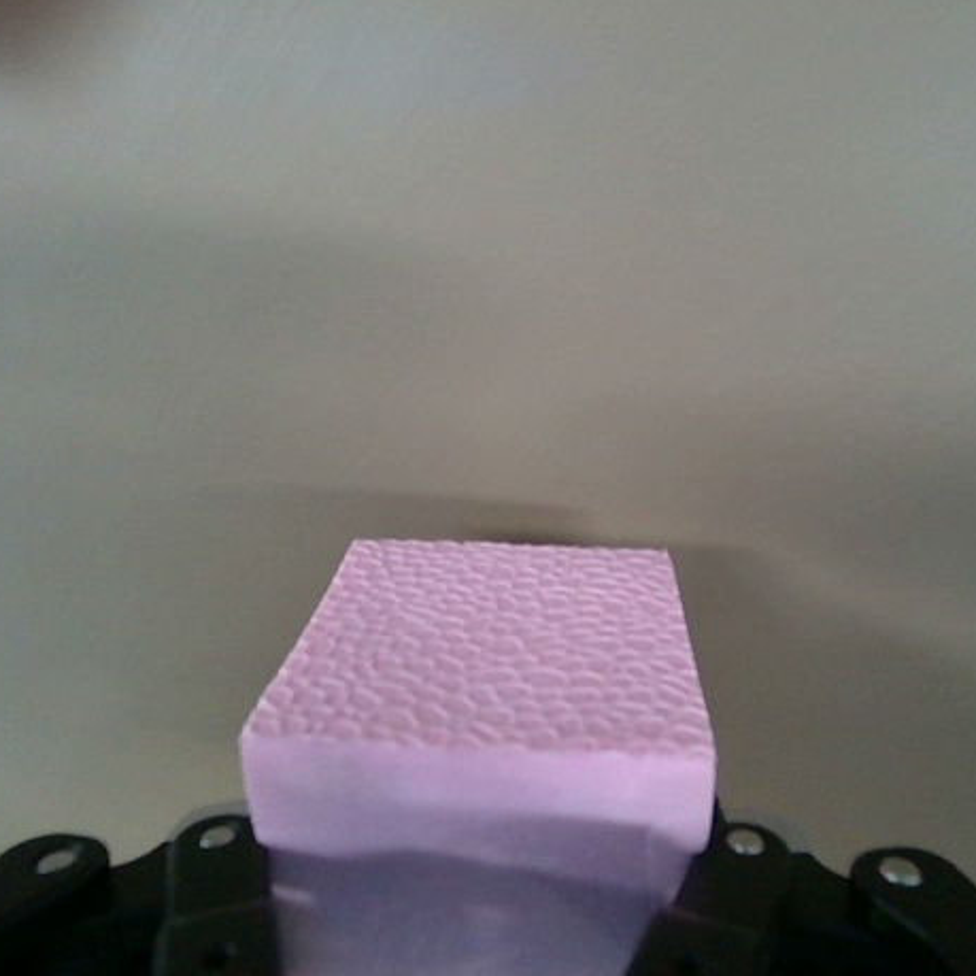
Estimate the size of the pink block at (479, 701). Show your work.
Actual size ≈ 6.1 cm
Edges: (276, 678), (711, 729)
Size in the image = √((711 − 276)² + (729 − 678)²) = 438 px
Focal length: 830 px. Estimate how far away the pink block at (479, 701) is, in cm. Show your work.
Depth = focal length × actual size ÷ size in the image = 830 × 6.1 ÷ 438 = 11.6 cm
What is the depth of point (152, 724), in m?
0.220
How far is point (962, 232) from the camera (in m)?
0.168
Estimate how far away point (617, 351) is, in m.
0.181
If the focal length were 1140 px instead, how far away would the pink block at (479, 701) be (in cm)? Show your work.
Depth = focal length × actual size ÷ size in the image = 1140 × 6.1 ÷ 438 = 15.9 cm
